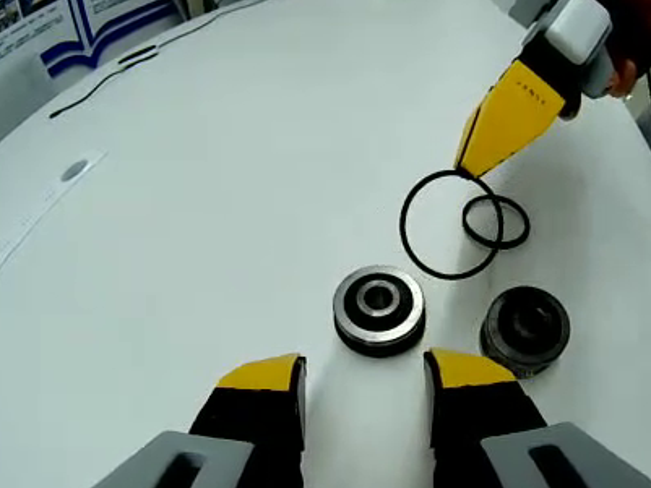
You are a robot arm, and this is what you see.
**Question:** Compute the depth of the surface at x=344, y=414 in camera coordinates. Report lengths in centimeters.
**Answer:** Approximately 14.0 cm.

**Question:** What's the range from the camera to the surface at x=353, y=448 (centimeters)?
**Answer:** The surface at x=353, y=448 sits about 12.9 cm away.

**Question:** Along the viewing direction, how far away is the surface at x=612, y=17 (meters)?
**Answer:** It's roughly 0.095 m from the lens.

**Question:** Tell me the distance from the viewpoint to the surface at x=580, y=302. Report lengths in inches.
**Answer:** Close to 5.8 in.

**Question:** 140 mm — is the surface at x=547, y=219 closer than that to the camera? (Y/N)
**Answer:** N

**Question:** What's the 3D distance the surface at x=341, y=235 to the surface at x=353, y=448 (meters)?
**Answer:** 0.122 m

